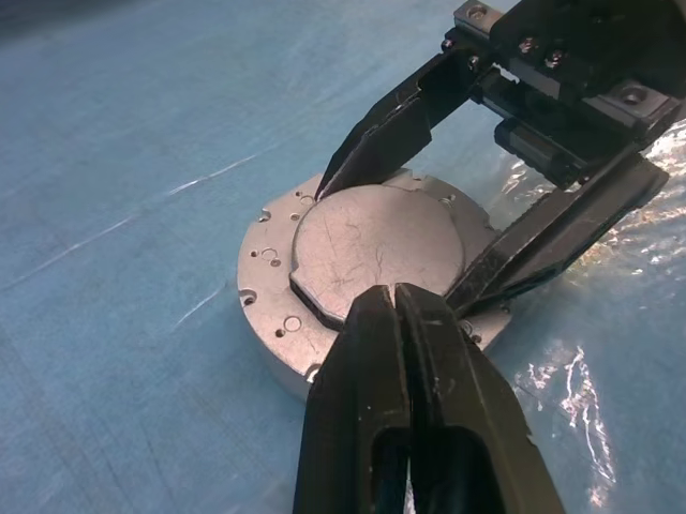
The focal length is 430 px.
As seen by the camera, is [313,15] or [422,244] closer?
[422,244]

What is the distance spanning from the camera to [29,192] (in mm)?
223

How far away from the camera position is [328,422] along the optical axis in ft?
0.197

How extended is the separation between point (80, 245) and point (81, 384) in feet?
0.243

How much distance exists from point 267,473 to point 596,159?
0.456ft

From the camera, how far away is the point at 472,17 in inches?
5.51

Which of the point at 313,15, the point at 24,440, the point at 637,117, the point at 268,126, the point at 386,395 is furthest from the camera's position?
the point at 313,15

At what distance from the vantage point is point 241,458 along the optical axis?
0.454ft

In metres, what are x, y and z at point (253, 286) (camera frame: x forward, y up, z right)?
(0.128, -0.008, -0.028)

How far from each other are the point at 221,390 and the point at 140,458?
1.30 inches

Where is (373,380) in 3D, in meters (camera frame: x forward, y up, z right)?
(0.064, -0.018, 0.004)

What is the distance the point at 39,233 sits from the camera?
0.665 feet

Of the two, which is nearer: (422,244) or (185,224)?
(422,244)

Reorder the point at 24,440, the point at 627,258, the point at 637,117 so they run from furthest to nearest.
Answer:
the point at 627,258 > the point at 24,440 > the point at 637,117

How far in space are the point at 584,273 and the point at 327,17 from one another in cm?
29.9

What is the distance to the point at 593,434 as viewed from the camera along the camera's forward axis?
0.145m

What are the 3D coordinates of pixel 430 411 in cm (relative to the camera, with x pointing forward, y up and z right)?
(6.2, -2.2, 1.3)

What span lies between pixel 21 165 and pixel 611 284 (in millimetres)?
314

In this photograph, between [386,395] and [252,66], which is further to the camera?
[252,66]

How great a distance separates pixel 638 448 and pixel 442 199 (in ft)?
0.356

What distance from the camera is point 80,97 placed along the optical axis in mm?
280

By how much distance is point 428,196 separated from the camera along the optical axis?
13.9 centimetres

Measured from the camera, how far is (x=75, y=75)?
0.300 meters
